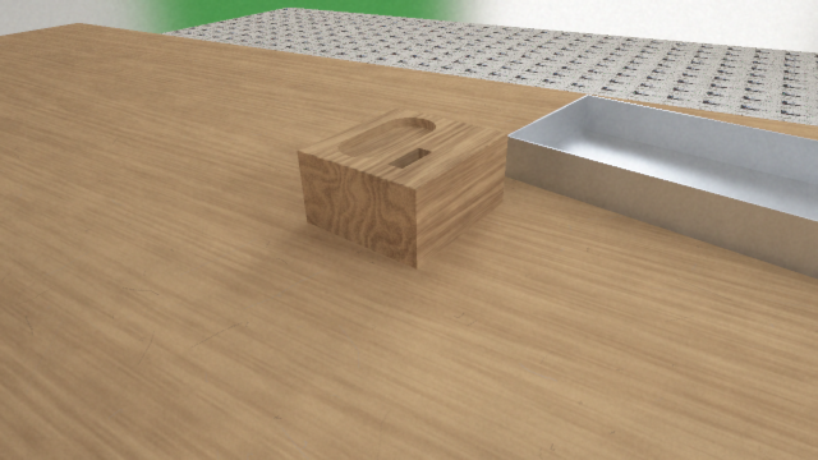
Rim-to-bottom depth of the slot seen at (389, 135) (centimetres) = 0.8cm
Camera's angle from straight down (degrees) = 59 deg
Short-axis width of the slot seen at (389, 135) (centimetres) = 4.1cm
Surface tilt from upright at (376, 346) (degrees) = 90 deg
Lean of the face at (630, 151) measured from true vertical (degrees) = 90 deg
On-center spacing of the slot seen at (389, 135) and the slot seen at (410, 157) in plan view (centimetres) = 4.3cm
